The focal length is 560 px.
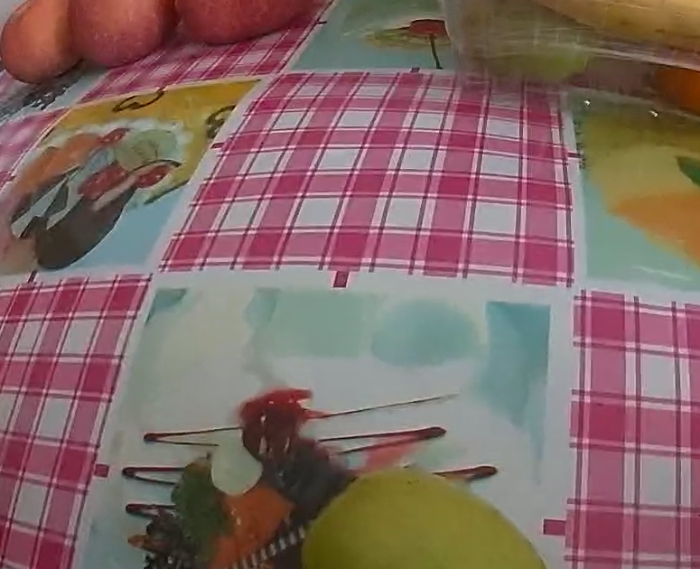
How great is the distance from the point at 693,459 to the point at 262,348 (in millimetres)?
109

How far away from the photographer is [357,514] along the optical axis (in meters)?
0.082

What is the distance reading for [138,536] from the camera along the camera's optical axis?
11.8 centimetres

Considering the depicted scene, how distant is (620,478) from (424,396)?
0.049 m

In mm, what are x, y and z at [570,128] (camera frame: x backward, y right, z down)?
(-181, 74, -59)

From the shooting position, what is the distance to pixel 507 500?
108 millimetres

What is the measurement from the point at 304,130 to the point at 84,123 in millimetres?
127

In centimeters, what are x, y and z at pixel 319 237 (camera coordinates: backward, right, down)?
(-16.0, -0.9, -1.4)

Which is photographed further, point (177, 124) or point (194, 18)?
point (194, 18)

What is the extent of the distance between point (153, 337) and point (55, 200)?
101 mm

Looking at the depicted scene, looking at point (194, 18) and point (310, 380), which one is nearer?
point (310, 380)

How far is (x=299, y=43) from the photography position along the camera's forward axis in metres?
0.260

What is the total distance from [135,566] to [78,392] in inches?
2.19

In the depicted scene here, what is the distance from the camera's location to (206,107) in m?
0.226

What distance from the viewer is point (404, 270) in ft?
0.482

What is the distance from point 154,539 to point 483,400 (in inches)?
3.37

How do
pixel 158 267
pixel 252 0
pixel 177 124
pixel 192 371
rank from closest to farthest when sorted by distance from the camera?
1. pixel 192 371
2. pixel 158 267
3. pixel 177 124
4. pixel 252 0

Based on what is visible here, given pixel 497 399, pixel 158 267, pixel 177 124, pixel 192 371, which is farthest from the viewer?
pixel 177 124

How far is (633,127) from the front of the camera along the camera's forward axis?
180mm

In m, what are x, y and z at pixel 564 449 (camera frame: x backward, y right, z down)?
(-0.112, 0.047, 0.036)

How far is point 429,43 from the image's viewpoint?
9.47 inches

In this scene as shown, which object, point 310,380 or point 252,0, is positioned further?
point 252,0

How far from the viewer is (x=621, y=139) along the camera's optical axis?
175 millimetres
